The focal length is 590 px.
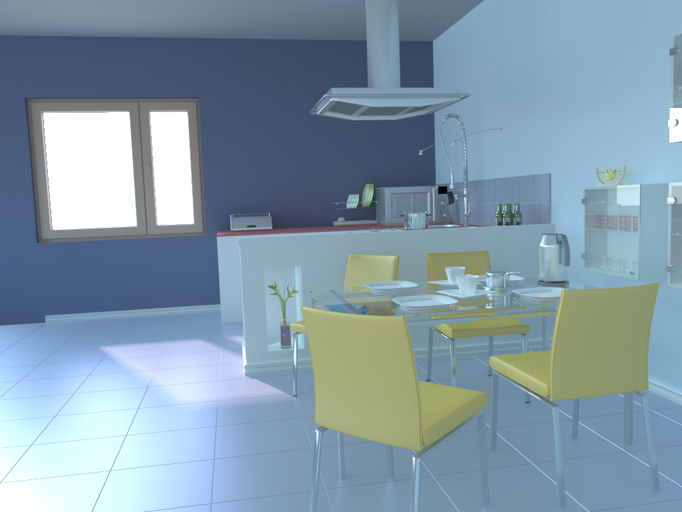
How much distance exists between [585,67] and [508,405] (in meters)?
1.94

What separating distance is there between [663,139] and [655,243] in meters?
0.49

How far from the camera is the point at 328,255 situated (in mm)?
3487

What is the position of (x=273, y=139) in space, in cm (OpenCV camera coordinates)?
(-63, -110, 553)

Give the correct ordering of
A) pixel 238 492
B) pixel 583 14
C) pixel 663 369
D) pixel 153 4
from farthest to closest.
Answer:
pixel 153 4
pixel 583 14
pixel 663 369
pixel 238 492

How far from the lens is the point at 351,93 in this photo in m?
3.45

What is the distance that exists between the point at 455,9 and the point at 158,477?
163 inches

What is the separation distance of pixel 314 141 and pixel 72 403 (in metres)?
3.34

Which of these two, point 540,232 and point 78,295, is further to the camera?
point 78,295

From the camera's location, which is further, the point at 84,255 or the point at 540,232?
the point at 84,255

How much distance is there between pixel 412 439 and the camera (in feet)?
5.12

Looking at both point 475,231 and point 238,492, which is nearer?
point 238,492

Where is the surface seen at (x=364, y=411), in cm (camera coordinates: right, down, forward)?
(7, 43, 163)

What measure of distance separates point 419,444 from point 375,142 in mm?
4452

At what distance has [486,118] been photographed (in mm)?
4646

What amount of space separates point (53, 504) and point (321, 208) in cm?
396

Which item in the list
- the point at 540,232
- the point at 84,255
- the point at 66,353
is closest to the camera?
the point at 540,232

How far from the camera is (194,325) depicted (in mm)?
4931

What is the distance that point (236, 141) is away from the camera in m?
5.47

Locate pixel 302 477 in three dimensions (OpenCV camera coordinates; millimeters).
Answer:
(-139, 804, 2150)

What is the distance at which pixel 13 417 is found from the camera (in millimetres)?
2889

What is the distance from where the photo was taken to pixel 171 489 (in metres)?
2.09

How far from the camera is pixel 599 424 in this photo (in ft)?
8.33
